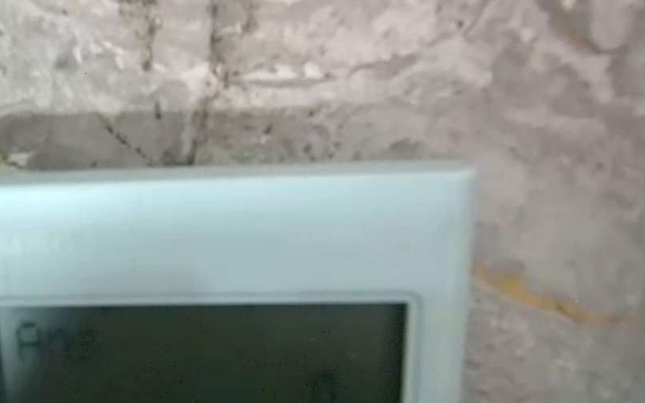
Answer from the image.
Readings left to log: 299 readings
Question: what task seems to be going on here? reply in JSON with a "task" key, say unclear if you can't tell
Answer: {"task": "unclear"}

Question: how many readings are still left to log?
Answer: There are 299 readings left to log.

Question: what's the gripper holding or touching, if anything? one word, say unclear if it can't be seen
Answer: Unclear

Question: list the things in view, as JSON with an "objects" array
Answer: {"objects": ["pale blue-white device with a dark display", "rough grey stained surface"]}

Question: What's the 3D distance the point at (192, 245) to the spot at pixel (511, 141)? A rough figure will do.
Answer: Looks like 5 cm.

